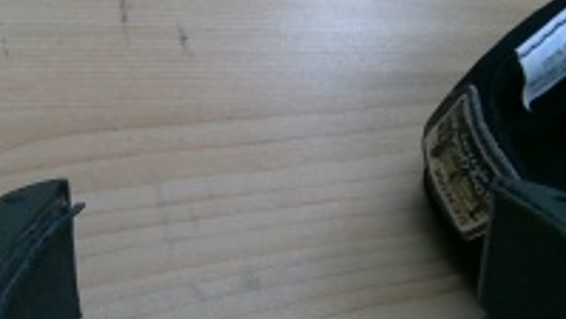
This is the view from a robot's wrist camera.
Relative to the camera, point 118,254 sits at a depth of 16.6 centimeters.
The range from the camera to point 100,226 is 17.0 centimeters.
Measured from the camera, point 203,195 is 18.7 centimeters away.
